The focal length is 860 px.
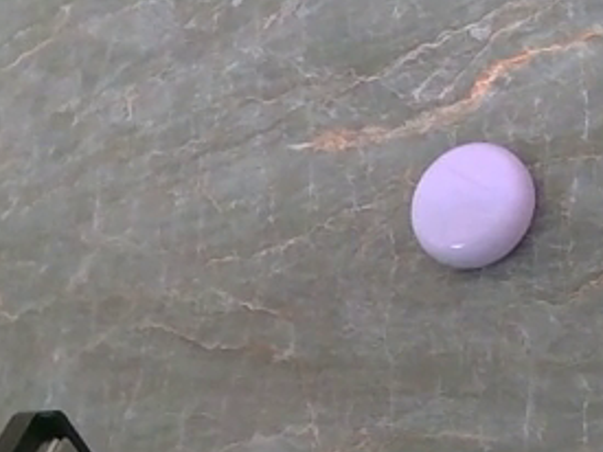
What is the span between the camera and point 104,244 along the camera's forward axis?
474 millimetres

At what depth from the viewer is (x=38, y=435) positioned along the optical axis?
17.6 centimetres

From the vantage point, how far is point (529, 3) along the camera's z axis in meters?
0.368

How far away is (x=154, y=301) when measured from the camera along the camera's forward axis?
43.3 cm

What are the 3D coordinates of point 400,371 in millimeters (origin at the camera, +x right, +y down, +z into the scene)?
(39, 58, 333)

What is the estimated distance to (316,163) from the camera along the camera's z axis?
1.327 ft

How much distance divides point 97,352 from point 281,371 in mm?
121

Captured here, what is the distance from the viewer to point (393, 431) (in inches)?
12.75

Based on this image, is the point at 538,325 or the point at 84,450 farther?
the point at 538,325

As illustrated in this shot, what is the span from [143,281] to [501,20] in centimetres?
21.4

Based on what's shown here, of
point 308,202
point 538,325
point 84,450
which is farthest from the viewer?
point 308,202

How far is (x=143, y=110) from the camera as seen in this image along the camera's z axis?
0.499 m

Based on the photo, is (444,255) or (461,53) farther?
(461,53)

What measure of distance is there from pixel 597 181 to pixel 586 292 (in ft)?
0.145

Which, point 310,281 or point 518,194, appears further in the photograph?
point 310,281

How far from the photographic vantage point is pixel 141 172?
0.480 meters

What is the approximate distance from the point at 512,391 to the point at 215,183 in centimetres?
19.9

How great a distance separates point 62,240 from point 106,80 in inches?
4.00

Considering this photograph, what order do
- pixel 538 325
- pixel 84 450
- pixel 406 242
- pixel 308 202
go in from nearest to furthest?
pixel 84 450 < pixel 538 325 < pixel 406 242 < pixel 308 202

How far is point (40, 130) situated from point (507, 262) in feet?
1.107

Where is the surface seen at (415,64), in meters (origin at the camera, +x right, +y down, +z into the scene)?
(0.052, -0.071, 0.392)

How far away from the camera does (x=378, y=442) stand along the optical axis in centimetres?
32.6

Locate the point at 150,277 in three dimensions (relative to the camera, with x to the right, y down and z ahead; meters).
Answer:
(-0.075, 0.027, 0.442)
